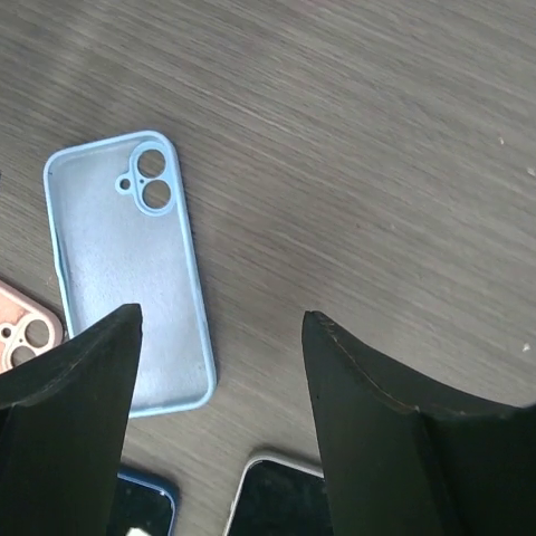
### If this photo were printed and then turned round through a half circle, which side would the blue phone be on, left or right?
right

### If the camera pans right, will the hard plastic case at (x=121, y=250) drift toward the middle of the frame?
no

